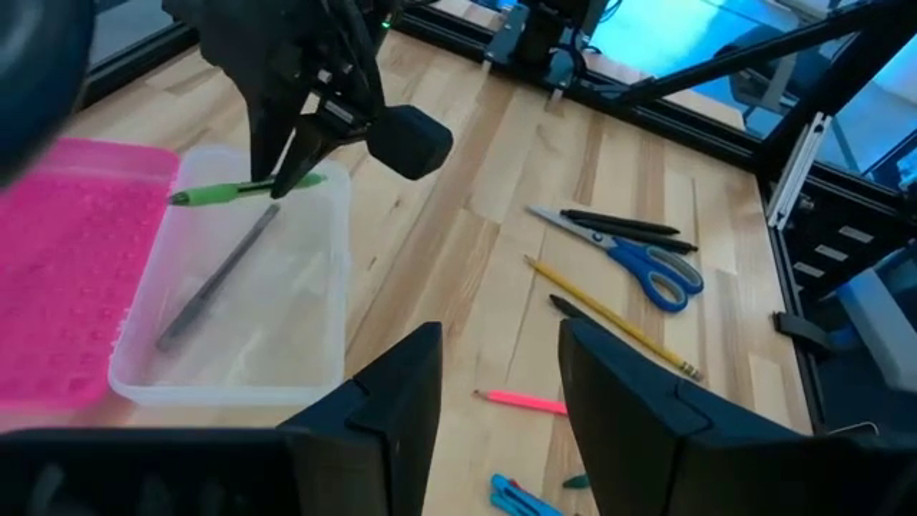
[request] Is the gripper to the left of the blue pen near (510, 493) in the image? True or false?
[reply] true
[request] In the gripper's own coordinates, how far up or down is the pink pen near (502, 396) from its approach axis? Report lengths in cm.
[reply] down by 15.9 cm
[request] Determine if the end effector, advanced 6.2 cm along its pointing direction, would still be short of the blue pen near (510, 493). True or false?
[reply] true
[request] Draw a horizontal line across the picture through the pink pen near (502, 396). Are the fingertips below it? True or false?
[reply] false
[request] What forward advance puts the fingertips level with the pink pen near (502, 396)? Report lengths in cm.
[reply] 19.8 cm
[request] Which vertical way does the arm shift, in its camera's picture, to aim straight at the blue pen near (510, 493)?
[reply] down
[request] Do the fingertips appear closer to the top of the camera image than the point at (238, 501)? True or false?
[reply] true
